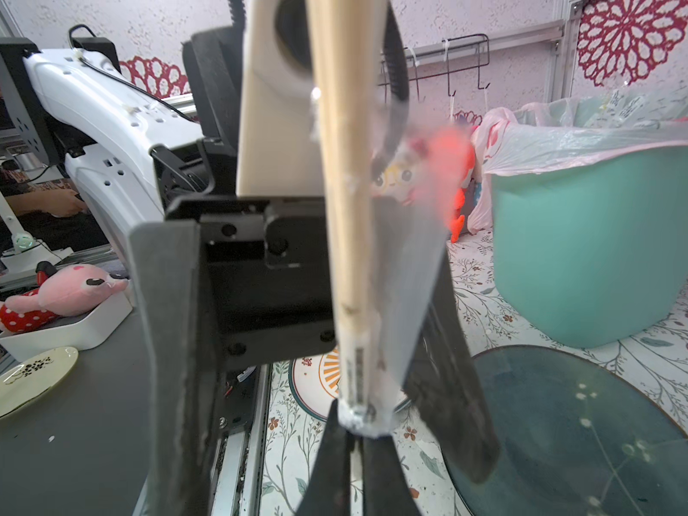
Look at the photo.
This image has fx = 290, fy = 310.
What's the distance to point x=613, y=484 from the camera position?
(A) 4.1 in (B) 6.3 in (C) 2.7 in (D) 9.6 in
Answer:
D
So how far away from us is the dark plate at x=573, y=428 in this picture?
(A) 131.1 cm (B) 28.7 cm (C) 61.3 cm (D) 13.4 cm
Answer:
B
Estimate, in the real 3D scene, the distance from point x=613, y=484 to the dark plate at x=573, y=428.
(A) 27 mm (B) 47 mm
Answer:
B
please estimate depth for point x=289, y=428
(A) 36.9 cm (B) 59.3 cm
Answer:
A
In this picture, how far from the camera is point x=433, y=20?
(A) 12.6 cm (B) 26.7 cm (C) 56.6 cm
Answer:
C
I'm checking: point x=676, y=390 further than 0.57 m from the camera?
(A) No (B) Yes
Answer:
A
